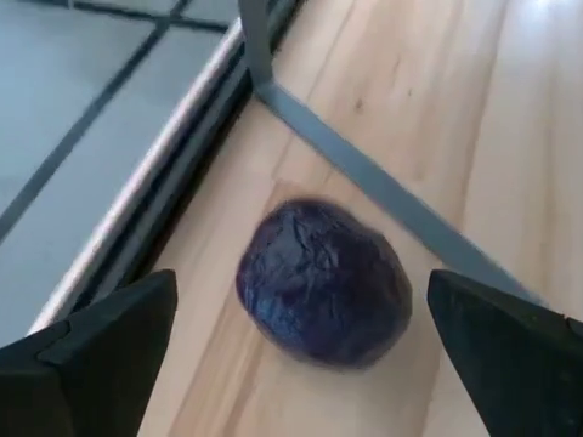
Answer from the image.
Input: Who is nearer to the camera, the spot at [467, 103] or the dark purple fruit at [324, 282]? Answer in a sentence.
Output: Of the dark purple fruit at [324, 282] and the spot at [467, 103], the one nearer the lens is the dark purple fruit at [324, 282].
Input: From this vantage point, how far off is the spot at [61, 137] in mm? Roughly is fine. Answer in a sentence.
Output: The spot at [61, 137] has a depth from the camera of 1424 mm.
Input: I want the one farther from the camera, the spot at [326, 251] or the spot at [239, 331]. Answer in a sentence.
Output: Measured from the camera, the farther of the spot at [326, 251] and the spot at [239, 331] is the spot at [239, 331].
Input: Camera distance of the spot at [428, 416] in mm? Roughly is fine. Answer in a sentence.
Output: The range from the camera to the spot at [428, 416] is 149 mm.
Input: Find the distance between the spot at [519, 54] and the camera. Measure in mm. Roughly is fine. Answer in a sentence.
Output: In camera coordinates, the spot at [519, 54] has a depth of 240 mm.
Input: Find the distance between the spot at [469, 123] and the camera. Measure in mm. Roughly is fine. Answer in a sentence.
Output: Looking through the camera, the spot at [469, 123] is about 217 mm away.
Input: Can you measure the spot at [326, 251] to the dark purple fruit at [324, 282] in mm? Roughly is fine. Answer in a sentence.
Output: The actual distance between the spot at [326, 251] and the dark purple fruit at [324, 282] is close to 10 mm.
